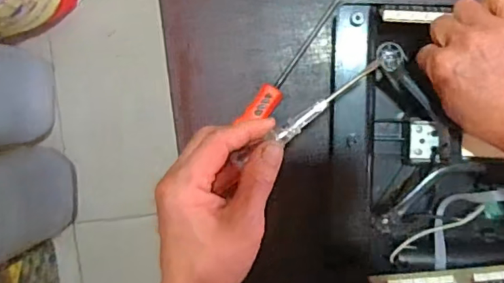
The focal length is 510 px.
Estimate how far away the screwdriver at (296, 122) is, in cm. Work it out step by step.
Edges: (231, 165), (381, 66)
True span across the line of sight ≈ 13.4 cm
Span in the image = √((381 − 231)² + (165 − 66)²) = 180 px
Distance = focal length × true span / span in the image = 510 × 13.4 / 180 = 38.0 cm
